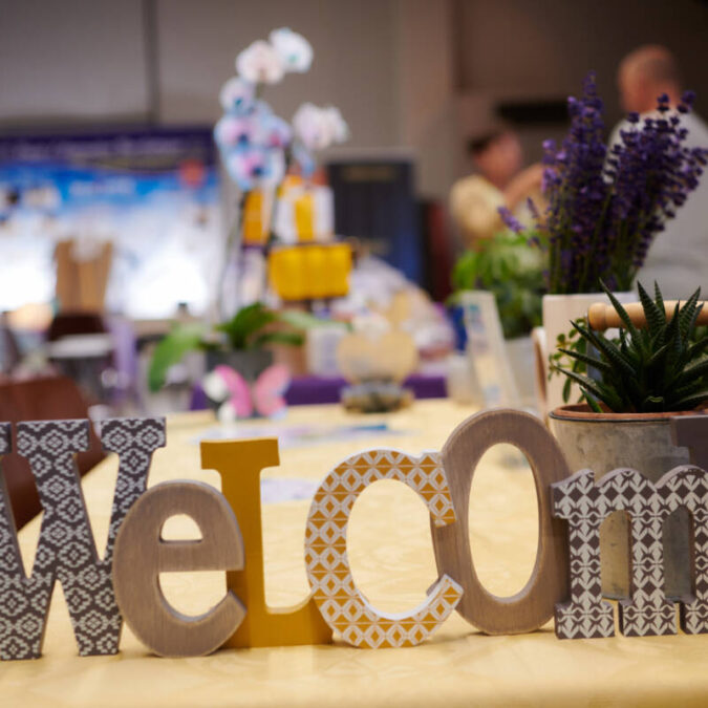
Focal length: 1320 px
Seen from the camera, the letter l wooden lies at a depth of 84.9 cm.
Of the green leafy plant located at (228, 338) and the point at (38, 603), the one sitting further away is the green leafy plant located at (228, 338).
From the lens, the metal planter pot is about 87.0 cm away.
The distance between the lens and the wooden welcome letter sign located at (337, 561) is 84.6 cm.
